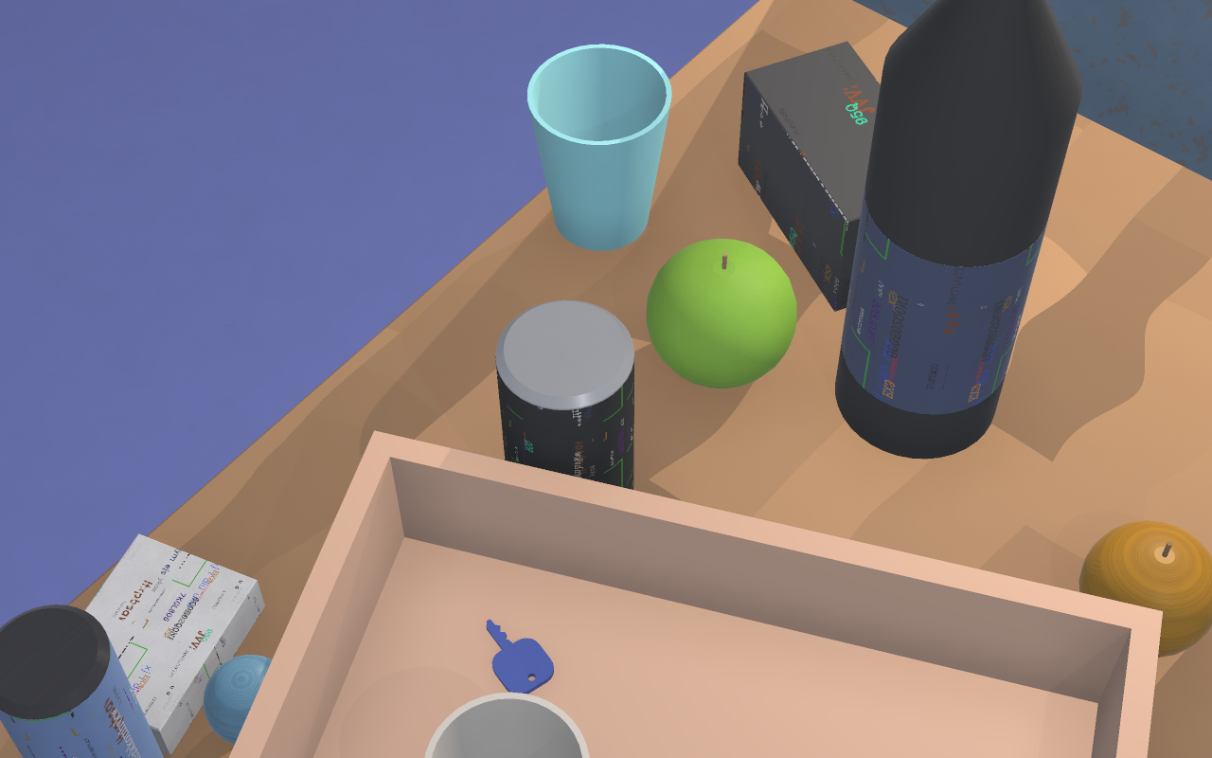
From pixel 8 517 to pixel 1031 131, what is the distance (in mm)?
1579

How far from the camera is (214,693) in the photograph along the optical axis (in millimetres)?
835

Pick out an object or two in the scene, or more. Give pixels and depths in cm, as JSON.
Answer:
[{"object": "key", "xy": [520, 662], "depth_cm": 87.8}, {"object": "box", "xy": [173, 628], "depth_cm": 86.8}]

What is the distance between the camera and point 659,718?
863 mm

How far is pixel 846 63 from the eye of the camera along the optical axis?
3.392 feet

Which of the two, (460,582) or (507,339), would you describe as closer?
(507,339)

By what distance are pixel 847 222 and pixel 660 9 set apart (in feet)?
5.535

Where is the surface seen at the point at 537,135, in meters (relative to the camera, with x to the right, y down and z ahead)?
(-0.038, -0.135, 0.992)

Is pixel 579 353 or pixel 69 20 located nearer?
pixel 579 353

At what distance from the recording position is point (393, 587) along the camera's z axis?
909 mm

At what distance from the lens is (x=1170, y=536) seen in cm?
85.6

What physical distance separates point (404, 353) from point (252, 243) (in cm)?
136.7

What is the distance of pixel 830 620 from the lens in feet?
2.869

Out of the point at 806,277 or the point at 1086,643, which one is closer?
the point at 1086,643

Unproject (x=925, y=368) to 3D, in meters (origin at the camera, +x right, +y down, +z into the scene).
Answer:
(0.159, -0.005, 0.897)

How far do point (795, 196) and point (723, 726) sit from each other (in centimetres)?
31.6

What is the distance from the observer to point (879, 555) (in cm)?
83.3

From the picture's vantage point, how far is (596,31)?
2559mm
